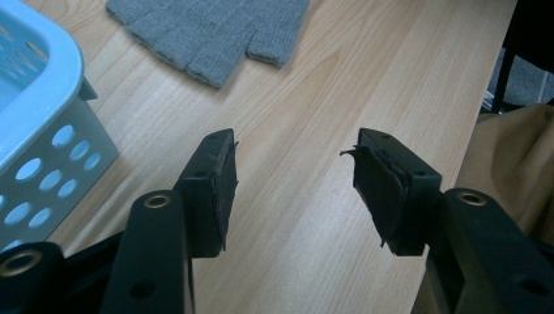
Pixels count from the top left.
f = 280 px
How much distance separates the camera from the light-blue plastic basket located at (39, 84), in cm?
7.4
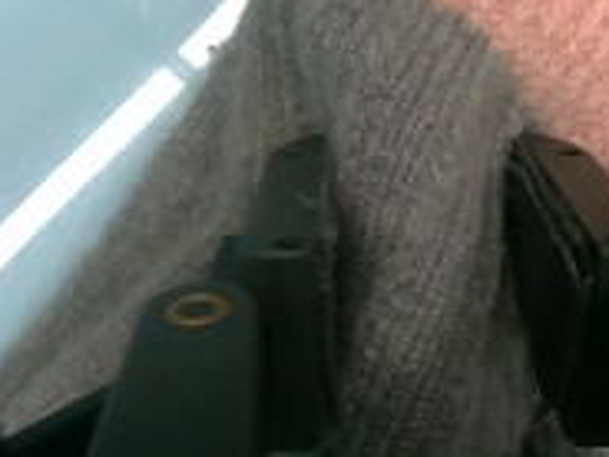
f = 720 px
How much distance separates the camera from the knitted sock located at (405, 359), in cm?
8.7
